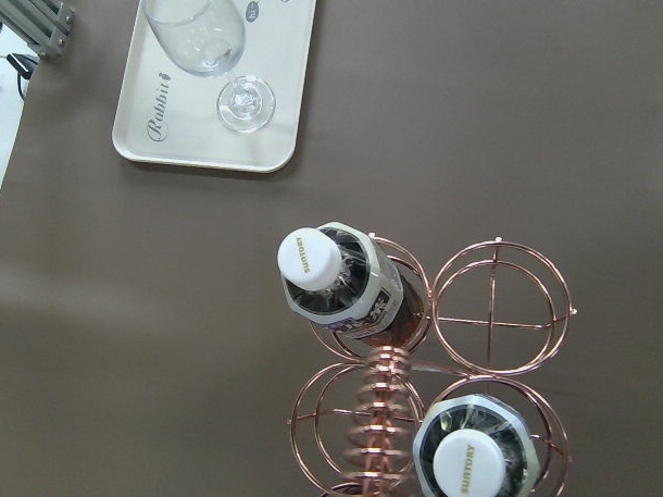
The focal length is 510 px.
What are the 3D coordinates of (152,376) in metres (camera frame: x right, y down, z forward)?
(-0.196, 0.141, 0.551)

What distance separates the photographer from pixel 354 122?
57.8cm

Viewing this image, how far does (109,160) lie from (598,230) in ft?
1.818

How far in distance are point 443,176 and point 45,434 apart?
524 millimetres

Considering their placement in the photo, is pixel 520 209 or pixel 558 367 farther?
pixel 520 209

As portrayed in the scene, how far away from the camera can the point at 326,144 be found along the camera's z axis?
577 mm

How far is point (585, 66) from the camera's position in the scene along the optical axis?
1.824ft

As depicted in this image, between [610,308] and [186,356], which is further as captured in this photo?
[186,356]

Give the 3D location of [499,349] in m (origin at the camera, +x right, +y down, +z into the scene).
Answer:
(0.170, 0.103, 0.513)

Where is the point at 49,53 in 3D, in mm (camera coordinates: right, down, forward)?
(-352, -243, 628)

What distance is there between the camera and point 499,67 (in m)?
0.568

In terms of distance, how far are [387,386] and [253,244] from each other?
0.265 meters

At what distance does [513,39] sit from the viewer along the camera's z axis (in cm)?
57.2

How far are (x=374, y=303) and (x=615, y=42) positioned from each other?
0.448 meters

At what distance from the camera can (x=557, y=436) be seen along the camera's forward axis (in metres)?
0.492

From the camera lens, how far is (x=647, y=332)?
49.9 cm

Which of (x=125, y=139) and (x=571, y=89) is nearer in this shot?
(x=571, y=89)

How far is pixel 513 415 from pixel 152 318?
16.00 inches

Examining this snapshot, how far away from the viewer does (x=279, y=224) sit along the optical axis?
56.6 cm

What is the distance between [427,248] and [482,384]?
0.149 m

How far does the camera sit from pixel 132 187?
59.6 cm
